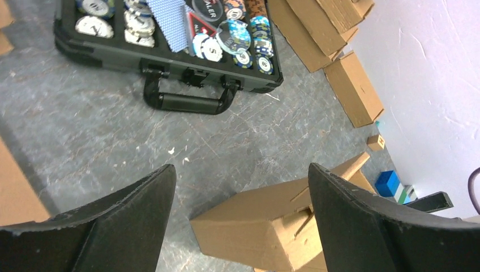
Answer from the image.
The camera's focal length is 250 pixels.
(1) in the photo, which way should the gripper shift sideways to get in line with the cardboard at (22, 208)?
Solution: left
(2) Relative to the cardboard at (22, 208), how far left/right, up/down and forward/back is the black case at (95, 51), using the camera's directions? Measure in centimeters.
Solution: right 3.8 centimetres; up 16.5 centimetres; forward 5.2 centimetres
